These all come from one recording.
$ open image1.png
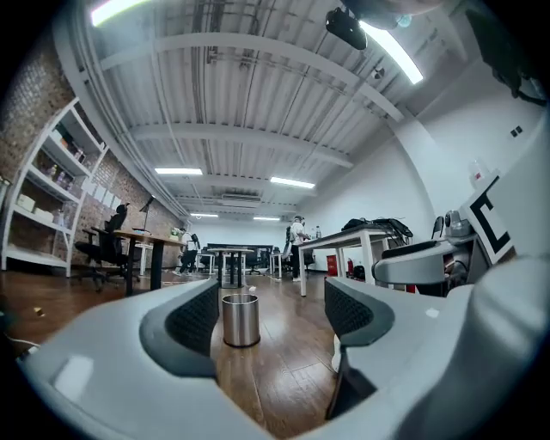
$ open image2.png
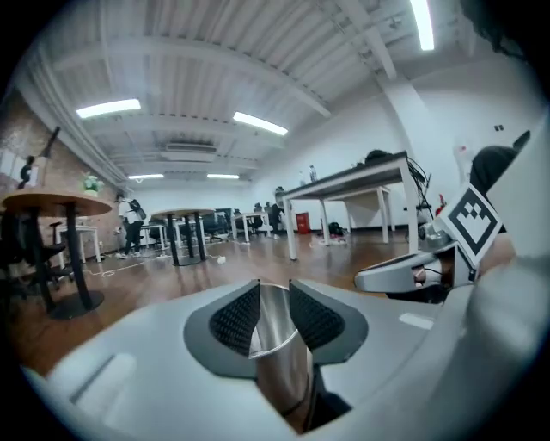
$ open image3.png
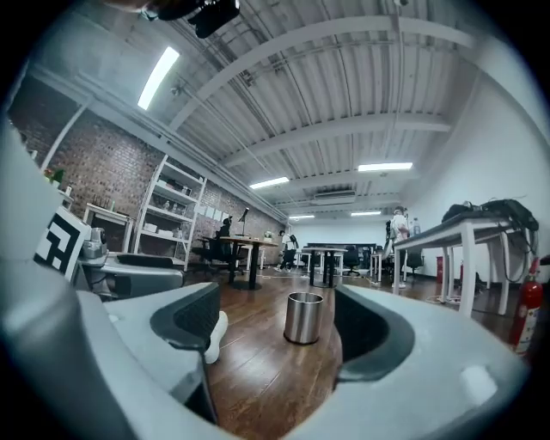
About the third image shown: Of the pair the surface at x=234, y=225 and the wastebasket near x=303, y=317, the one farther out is the surface at x=234, y=225.
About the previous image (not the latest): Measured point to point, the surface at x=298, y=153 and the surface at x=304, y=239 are 2.50 m apart.
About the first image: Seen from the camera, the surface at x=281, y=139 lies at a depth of 2.44 m.
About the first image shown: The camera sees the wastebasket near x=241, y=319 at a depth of 0.63 m.
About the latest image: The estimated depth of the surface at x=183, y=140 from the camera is 2.20 m.
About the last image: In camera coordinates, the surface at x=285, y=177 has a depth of 3.02 m.
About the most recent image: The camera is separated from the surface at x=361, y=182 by 3.74 m.
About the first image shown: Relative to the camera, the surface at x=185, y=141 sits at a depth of 2.39 m.
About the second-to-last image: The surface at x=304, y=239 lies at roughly 2.64 m from the camera.
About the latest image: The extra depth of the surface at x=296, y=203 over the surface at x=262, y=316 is 4.24 m.
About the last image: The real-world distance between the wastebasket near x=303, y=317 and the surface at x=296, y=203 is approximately 4.78 m.
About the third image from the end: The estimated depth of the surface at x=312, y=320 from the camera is 0.90 m.
